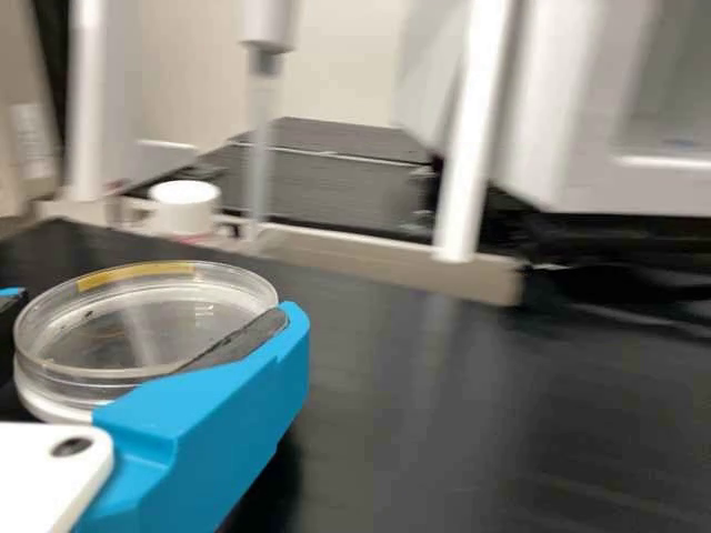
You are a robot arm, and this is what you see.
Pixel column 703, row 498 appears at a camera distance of 140 mm.
